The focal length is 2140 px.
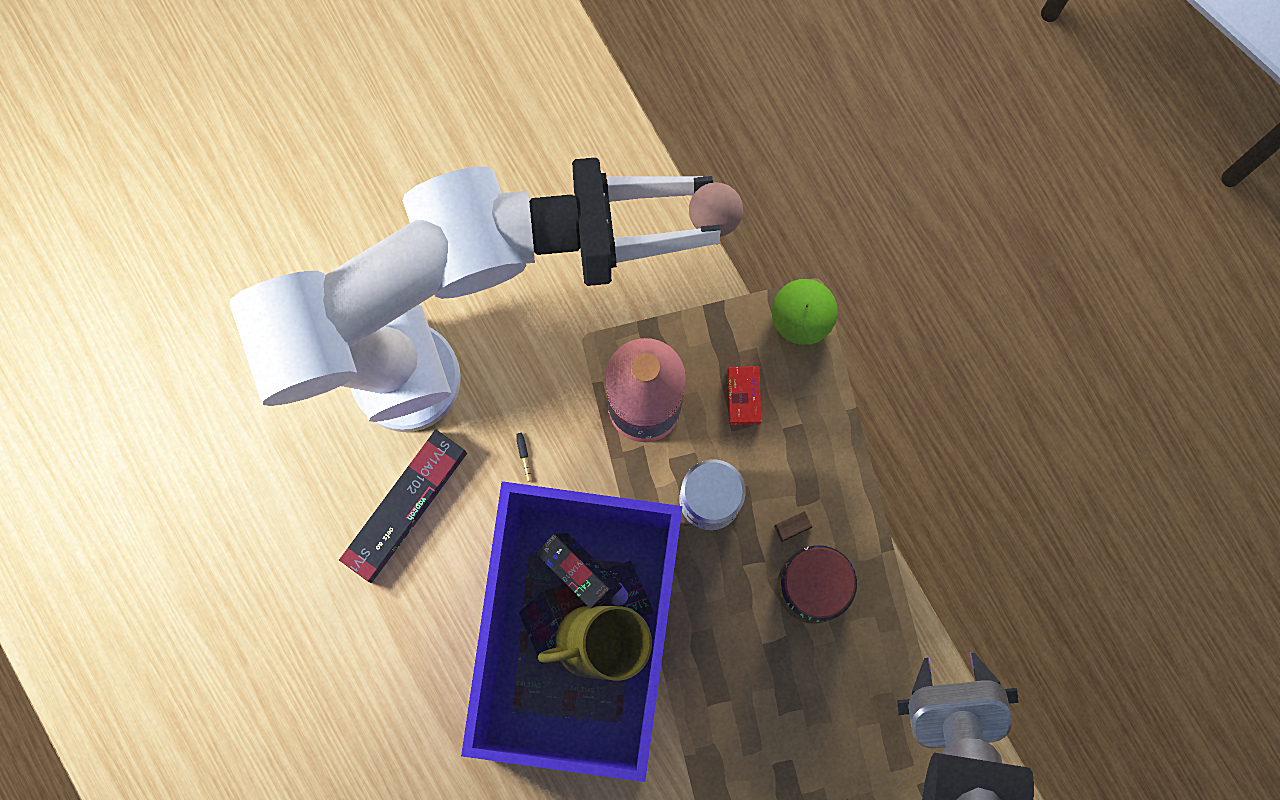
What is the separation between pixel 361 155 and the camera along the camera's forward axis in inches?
103.08

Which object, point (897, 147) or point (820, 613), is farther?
point (897, 147)

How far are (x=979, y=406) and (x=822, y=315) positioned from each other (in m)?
0.811

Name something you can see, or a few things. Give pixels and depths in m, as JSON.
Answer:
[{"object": "block", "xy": [793, 526], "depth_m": 2.530}, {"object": "jar", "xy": [817, 584], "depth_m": 2.451}]

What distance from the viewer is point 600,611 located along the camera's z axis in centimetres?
231.6

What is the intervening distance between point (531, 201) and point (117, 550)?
72.4cm

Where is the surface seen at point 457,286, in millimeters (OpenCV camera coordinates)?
(-188, -117, 2204)

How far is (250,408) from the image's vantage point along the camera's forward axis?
2575 mm

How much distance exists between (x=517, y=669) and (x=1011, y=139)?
1298mm

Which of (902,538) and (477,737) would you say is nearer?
(477,737)

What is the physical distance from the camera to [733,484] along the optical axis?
8.048 ft

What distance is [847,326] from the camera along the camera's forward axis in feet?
10.774

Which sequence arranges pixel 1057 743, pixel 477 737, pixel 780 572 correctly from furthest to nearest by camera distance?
pixel 1057 743 → pixel 780 572 → pixel 477 737

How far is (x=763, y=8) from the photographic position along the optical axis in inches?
131.98

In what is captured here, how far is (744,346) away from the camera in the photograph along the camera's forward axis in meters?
2.586

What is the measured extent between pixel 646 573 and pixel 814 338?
1.125 ft

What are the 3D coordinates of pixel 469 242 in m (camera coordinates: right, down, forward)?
(-0.173, -0.160, 2.173)

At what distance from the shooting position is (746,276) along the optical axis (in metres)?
3.294
